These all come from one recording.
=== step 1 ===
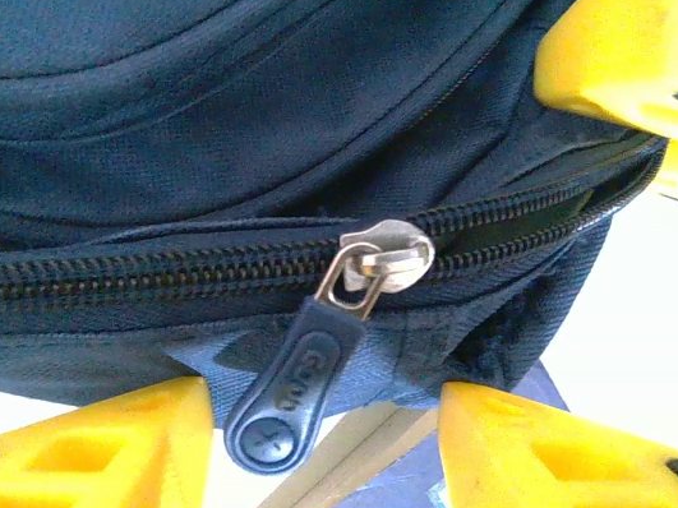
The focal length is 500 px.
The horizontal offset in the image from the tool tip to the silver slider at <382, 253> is 0.3 in to the right.
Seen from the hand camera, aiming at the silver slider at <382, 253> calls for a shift up.
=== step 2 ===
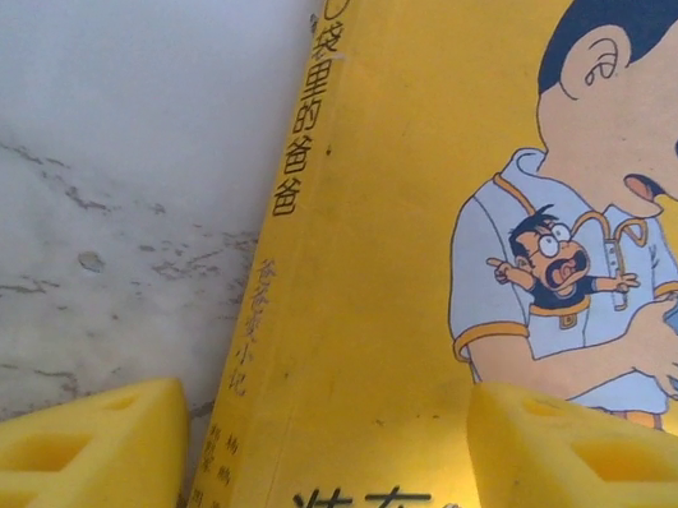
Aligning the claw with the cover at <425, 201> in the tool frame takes 0.7 in to the right and 1.4 in up.
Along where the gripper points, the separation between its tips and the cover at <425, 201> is 0.6 in.
